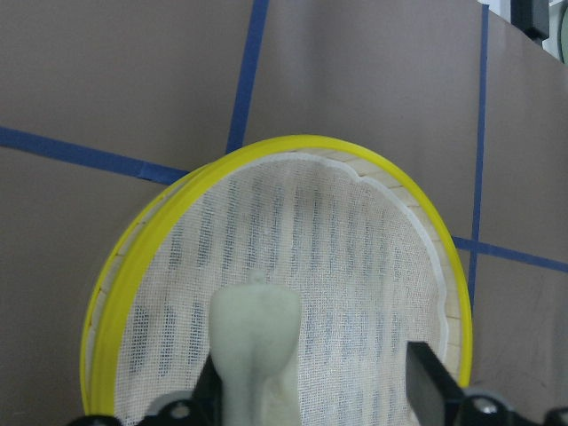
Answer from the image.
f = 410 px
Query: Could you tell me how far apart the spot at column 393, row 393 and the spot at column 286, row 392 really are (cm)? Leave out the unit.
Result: 13.7
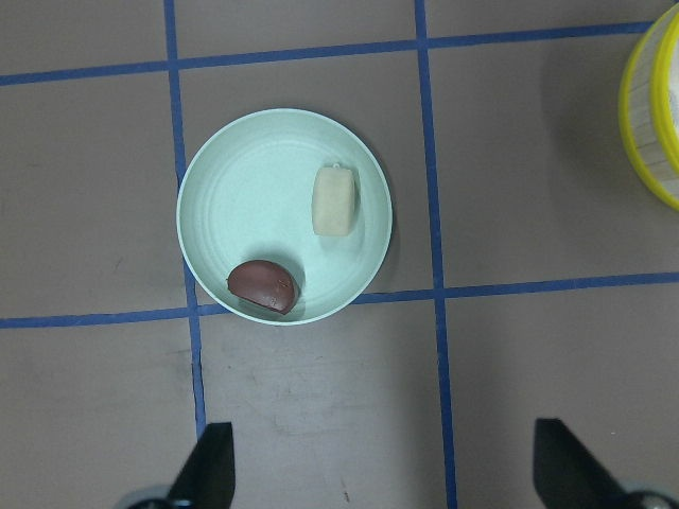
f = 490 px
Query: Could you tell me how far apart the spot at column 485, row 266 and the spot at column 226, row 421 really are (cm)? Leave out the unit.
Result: 29.5
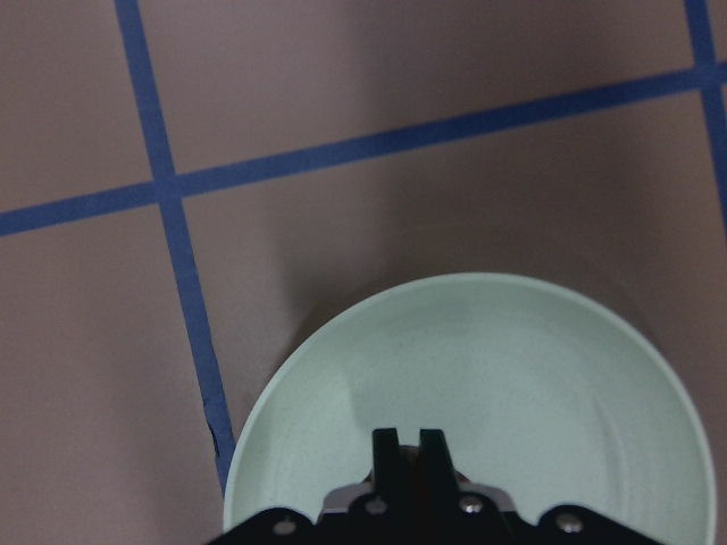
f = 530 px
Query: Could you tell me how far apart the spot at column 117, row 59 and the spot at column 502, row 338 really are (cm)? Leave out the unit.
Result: 20.2
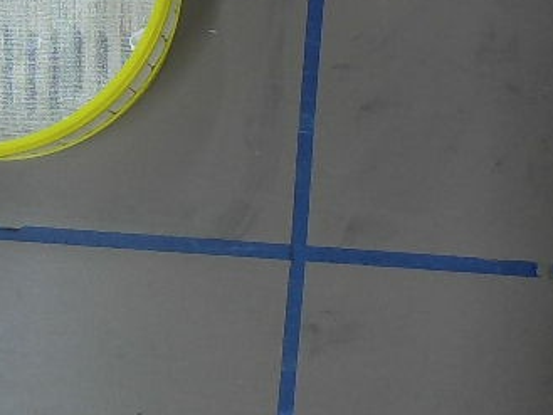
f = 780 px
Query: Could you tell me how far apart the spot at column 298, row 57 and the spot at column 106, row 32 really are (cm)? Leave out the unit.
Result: 12.0
